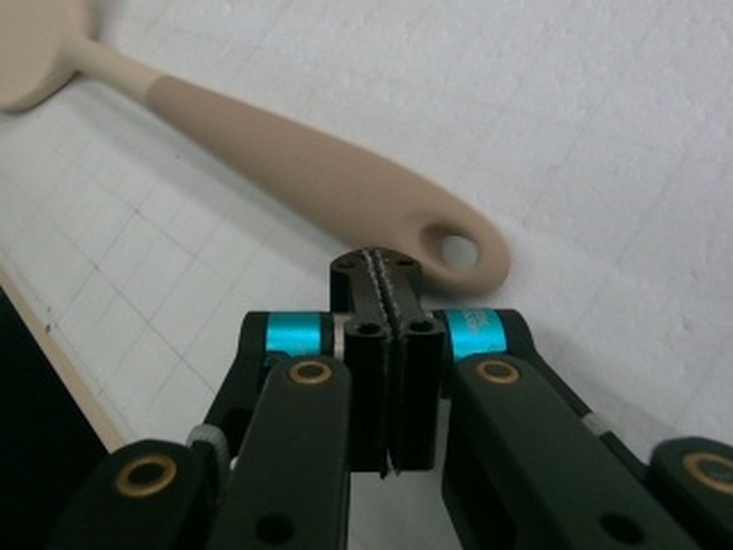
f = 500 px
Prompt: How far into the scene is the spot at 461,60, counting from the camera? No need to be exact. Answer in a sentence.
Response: Along the camera's viewing axis, the spot at 461,60 is 0.13 m out.

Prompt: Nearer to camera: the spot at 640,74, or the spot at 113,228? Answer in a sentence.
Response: When the spot at 640,74 and the spot at 113,228 are compared by distance to the camera, the closer is the spot at 640,74.

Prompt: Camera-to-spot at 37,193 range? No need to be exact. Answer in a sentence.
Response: The depth of the spot at 37,193 is 0.20 m.

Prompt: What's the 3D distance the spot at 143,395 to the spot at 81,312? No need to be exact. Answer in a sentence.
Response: Going straight from the spot at 143,395 to the spot at 81,312 covers 0.05 m.

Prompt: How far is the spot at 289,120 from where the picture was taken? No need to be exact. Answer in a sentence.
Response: Relative to the camera, the spot at 289,120 sits at a depth of 0.14 m.

